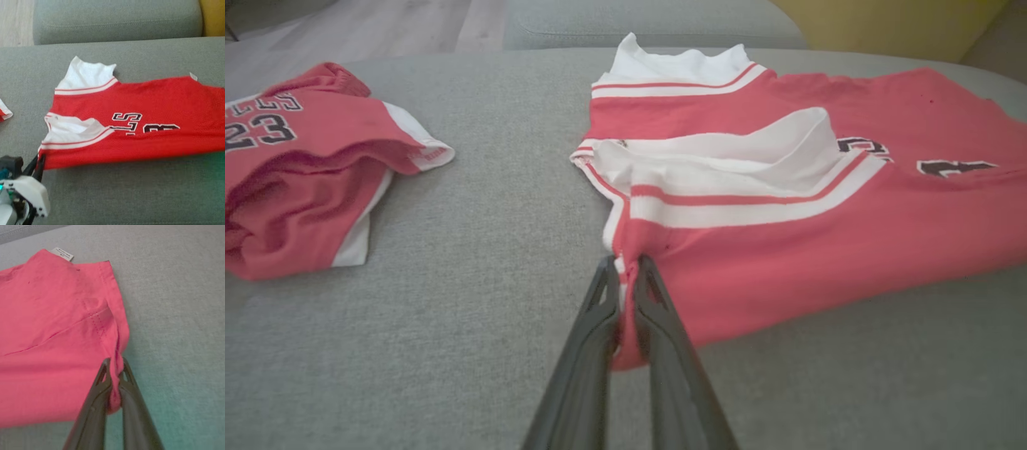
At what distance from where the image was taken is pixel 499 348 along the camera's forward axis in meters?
0.14

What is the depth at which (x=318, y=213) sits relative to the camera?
0.15 metres

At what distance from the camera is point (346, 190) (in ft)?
0.51

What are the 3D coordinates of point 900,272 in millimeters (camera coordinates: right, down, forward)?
(129, 16, 140)

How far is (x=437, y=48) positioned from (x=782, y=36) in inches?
48.41

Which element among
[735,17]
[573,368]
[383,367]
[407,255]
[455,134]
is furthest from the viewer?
[735,17]

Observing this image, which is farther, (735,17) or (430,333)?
(735,17)

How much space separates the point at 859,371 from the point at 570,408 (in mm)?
156

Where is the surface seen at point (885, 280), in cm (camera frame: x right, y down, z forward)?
(12.1, 2.0, 13.9)

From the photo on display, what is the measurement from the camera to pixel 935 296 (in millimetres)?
169

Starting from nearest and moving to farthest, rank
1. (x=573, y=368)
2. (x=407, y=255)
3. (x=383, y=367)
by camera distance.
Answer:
1. (x=573, y=368)
2. (x=383, y=367)
3. (x=407, y=255)

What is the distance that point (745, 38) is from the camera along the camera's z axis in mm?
523

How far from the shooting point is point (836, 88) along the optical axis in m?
0.27

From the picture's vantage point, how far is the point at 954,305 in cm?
16.7

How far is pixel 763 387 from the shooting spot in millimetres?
139

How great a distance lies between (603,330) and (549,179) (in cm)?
14.4

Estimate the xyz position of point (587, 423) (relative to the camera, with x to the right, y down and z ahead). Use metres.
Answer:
(-0.007, 0.034, 0.056)

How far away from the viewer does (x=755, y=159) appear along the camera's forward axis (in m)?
0.20

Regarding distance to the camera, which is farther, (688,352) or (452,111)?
(452,111)

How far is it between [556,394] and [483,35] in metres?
1.57

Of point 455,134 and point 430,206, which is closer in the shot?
point 430,206

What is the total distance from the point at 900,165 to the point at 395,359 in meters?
0.32

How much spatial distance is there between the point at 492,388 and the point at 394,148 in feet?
0.48
